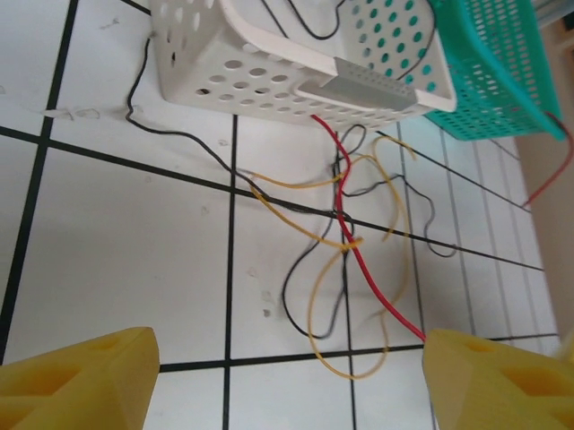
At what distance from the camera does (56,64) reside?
17.1 cm

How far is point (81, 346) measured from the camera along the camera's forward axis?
0.079 m

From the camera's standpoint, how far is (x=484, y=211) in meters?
0.476

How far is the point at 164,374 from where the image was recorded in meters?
0.169

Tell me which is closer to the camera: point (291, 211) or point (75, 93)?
point (75, 93)

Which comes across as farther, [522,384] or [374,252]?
[374,252]

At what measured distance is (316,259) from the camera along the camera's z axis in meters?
0.252

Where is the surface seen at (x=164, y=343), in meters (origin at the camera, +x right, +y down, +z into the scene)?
(-0.059, 0.062, 0.172)

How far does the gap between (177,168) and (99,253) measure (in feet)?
0.204

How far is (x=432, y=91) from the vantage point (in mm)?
278

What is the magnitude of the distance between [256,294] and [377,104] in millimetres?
142

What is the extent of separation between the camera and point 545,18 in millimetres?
688

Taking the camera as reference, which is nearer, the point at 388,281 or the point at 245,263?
the point at 245,263

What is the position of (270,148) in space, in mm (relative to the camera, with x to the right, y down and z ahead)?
(-10, -48, 249)

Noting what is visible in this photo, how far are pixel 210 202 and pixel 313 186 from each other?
0.088m

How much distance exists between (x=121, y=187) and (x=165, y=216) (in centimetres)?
2.6

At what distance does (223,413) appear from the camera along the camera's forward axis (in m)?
0.183
